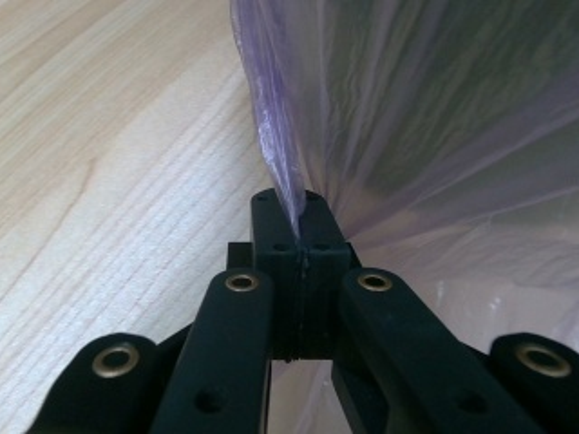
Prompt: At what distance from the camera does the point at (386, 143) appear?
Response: Close to 12.3 cm.

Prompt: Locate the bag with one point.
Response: (281, 181)

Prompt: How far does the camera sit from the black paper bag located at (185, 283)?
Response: I can't answer that: there isn't a black paper bag in the photo.

